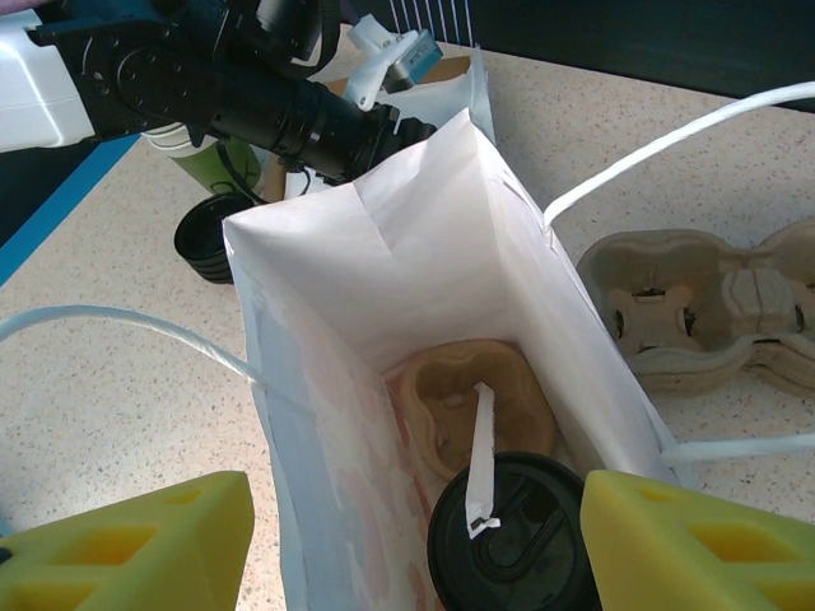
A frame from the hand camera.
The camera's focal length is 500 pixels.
What left-right shift would put the TCP in line with the bag seen at (382, 242)? Measure in centimetres. Number only. Positive means left.
Answer:
+1.4
What's the along-axis gap between the gripper tips and the bag seen at (382, 242)? Measure in centimetres. Number only.
Answer:
15.3
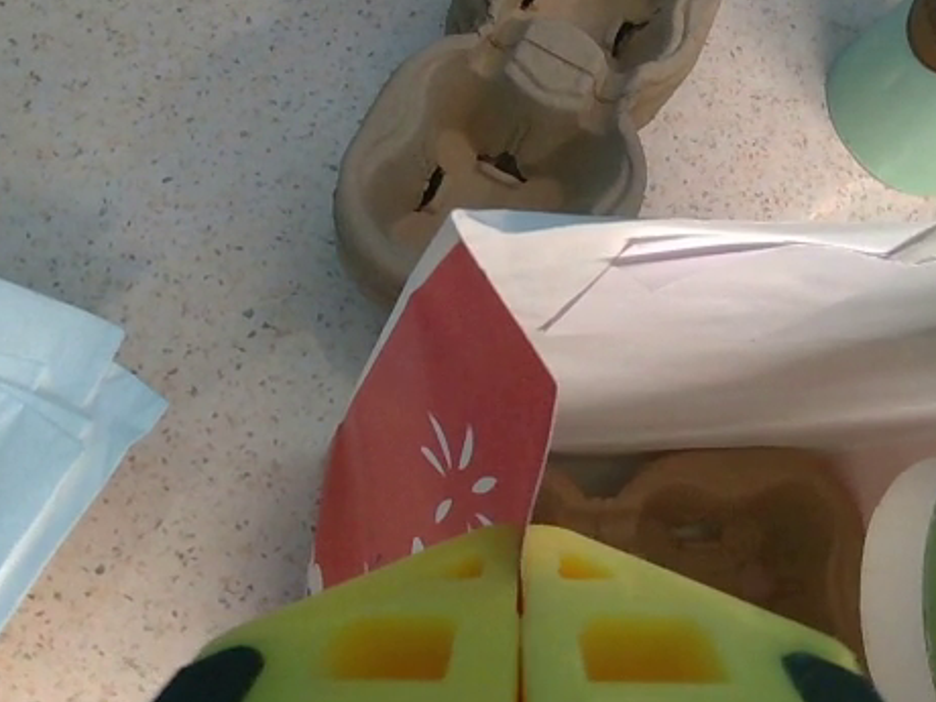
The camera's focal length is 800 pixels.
What left-right shift would put the TCP in line with the loose cardboard carrier seen at (542, 53)? Measure in centimetres. Number only. Positive means left.
Answer:
-0.6
What's the along-axis gap between the gripper tips and the loose cardboard carrier seen at (542, 53)? Measure in centimetres. Number only.
Answer:
23.9
